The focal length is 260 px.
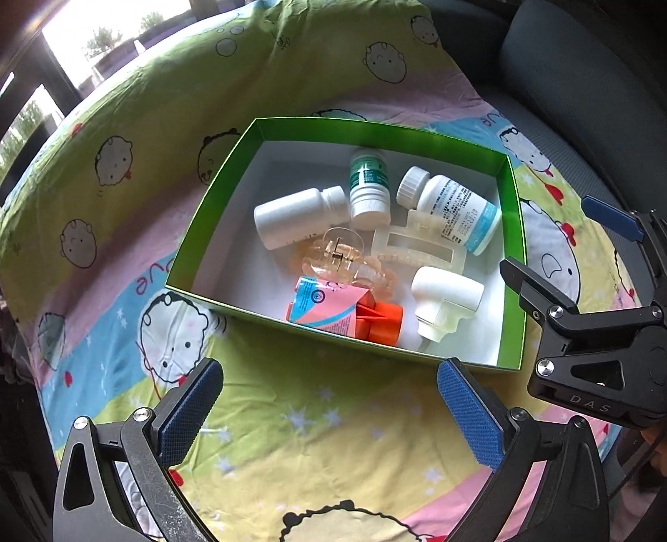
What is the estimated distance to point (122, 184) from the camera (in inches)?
10.23

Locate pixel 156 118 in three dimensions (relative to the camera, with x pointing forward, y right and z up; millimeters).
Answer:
(238, -242, 231)

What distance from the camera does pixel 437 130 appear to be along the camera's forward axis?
0.299 meters

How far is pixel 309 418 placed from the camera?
198 millimetres

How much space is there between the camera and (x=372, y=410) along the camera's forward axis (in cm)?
19.6

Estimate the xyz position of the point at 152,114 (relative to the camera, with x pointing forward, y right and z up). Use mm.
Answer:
(232, -247, 236)

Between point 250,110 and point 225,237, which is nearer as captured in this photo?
point 225,237

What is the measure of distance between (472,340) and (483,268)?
0.235 ft

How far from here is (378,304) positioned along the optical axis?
0.614 feet

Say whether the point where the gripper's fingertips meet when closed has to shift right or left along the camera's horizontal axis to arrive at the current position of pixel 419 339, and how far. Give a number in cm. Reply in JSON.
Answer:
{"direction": "right", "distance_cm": 7.6}

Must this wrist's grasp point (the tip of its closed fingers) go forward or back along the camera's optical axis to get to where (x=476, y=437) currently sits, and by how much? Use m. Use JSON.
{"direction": "back", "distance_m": 0.062}

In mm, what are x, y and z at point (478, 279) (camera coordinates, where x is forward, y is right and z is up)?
(220, 142, 5)

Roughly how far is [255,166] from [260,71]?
17.3cm

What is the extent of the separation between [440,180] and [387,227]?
0.223 ft

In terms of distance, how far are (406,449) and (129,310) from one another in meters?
0.336

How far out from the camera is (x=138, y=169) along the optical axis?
26.4 cm

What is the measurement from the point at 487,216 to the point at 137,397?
1.326 feet

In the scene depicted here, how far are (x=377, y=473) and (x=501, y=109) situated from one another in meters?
0.637

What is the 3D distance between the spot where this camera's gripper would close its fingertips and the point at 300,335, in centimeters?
9.8

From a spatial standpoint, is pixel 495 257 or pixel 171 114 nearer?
pixel 495 257

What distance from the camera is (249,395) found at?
20.9 cm

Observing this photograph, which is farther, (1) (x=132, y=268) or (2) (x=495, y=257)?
(1) (x=132, y=268)

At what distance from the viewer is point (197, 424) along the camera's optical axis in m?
0.079

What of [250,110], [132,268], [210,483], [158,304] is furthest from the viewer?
[250,110]

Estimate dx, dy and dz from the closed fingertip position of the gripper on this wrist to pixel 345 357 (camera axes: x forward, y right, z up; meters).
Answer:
(0.084, 0.012, -0.027)

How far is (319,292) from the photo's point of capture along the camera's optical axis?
182 mm

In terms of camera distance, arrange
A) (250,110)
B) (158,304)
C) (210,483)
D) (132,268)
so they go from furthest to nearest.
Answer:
(250,110)
(132,268)
(158,304)
(210,483)
